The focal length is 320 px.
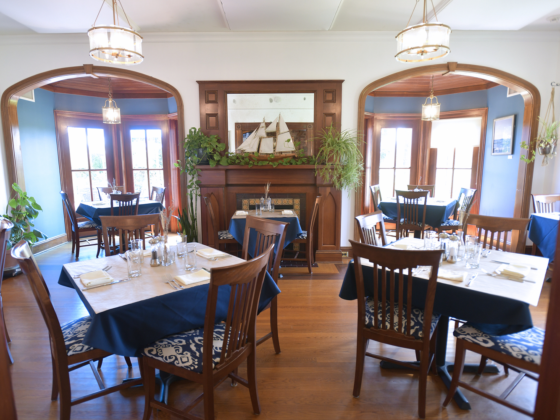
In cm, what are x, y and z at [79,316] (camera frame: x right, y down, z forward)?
(-195, 104, 308)

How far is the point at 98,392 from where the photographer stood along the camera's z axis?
1771 mm

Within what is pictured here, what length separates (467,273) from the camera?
2.05 metres

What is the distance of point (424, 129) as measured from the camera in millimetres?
6883

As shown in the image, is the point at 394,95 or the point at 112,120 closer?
the point at 112,120

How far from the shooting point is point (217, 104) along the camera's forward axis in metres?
4.52

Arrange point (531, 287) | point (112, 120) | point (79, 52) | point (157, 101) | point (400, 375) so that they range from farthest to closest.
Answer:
point (157, 101), point (112, 120), point (79, 52), point (400, 375), point (531, 287)

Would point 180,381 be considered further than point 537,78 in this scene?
No

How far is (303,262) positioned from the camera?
15.6ft

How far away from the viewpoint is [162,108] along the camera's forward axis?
21.2 feet

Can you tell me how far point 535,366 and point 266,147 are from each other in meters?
3.63

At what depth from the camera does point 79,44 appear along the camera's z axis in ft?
14.5

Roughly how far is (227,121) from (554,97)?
456cm

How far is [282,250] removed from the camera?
8.01ft

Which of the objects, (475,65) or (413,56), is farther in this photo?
(475,65)

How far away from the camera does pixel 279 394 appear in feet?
6.81

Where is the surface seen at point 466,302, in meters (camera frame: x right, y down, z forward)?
(1.03, 0.51, 1.82)

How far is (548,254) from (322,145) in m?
3.00

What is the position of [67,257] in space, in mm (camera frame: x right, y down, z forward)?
(-3350, 743, 4987)

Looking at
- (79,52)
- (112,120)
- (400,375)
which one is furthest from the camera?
(112,120)

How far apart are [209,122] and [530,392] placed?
14.1 feet

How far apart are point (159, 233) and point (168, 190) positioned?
452 cm

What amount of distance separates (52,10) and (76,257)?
3.19 metres
